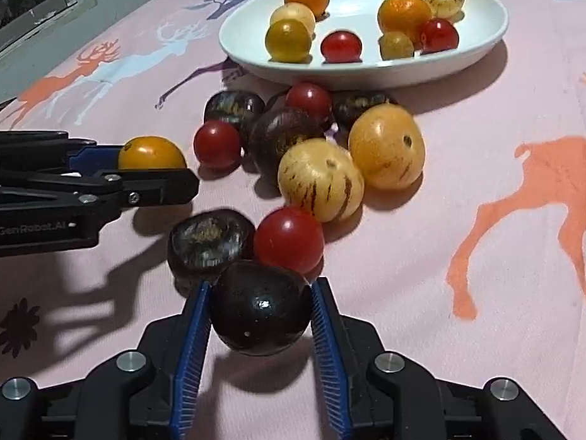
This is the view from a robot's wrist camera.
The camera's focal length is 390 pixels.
Measured across, the pale yellow fruit at (320, 178) comes to 4.0cm.
